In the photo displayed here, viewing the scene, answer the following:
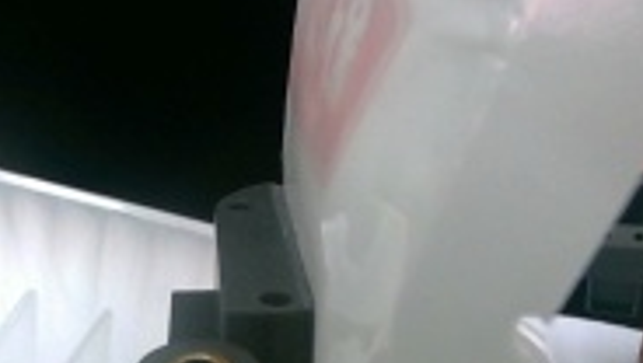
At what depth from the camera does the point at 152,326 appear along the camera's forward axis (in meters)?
0.216

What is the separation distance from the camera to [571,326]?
383mm

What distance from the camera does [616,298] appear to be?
28.3 cm

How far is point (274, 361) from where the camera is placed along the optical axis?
81mm

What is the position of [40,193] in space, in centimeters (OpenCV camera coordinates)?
(-8.0, 0.3, 20.9)

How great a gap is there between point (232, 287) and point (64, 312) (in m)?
0.151

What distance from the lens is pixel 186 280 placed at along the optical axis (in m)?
0.211

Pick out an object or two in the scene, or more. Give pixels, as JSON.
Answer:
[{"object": "pouch", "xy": [438, 253]}]

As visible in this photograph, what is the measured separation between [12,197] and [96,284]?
35mm

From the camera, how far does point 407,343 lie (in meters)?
0.062

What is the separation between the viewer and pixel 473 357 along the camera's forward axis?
0.061 metres

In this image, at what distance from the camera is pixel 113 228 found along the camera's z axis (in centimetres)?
21.0

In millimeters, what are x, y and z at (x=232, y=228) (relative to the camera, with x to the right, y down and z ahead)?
(-12, 7, 103)
